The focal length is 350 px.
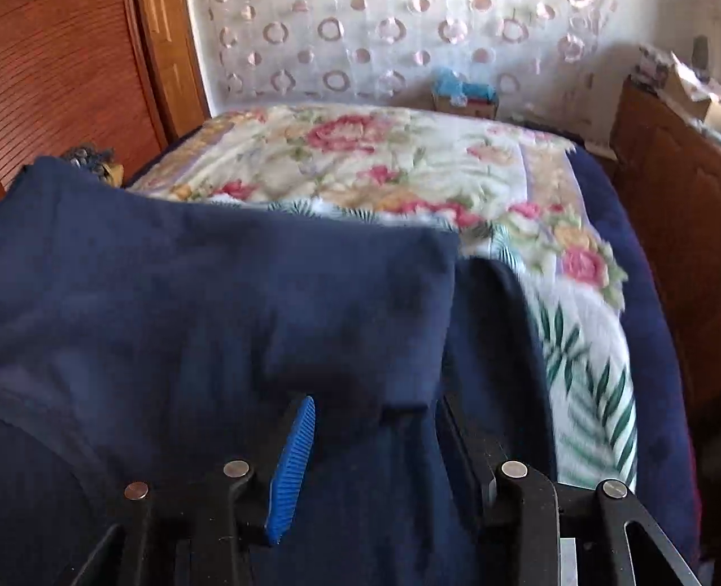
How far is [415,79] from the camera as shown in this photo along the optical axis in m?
1.584

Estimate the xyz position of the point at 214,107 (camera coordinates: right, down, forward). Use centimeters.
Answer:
(-94.8, -121.0, 187.9)

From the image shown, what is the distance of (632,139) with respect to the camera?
120.7 cm

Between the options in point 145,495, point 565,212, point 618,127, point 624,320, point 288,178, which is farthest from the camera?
point 618,127

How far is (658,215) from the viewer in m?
1.023

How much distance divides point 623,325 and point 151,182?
1196mm

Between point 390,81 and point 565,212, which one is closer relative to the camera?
point 565,212

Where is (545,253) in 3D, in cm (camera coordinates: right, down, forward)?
(36.6, -8.3, 62.0)

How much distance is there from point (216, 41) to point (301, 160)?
1465mm

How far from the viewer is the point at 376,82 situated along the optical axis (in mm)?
1636

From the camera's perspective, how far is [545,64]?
1289 millimetres

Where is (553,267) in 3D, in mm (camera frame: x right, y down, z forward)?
(369, -54, 595)

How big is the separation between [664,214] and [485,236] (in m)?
1.152

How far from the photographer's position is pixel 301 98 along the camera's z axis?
1784 millimetres

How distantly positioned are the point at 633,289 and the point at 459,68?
4.883ft

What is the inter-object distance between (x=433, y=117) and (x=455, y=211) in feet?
1.991

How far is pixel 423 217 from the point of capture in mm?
696

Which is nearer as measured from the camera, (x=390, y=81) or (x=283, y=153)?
(x=283, y=153)

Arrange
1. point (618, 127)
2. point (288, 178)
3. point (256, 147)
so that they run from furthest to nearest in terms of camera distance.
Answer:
point (618, 127)
point (256, 147)
point (288, 178)

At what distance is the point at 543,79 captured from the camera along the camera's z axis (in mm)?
1351

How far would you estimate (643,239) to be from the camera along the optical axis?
1138 mm

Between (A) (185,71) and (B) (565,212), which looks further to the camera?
(A) (185,71)

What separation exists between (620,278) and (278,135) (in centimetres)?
106.4
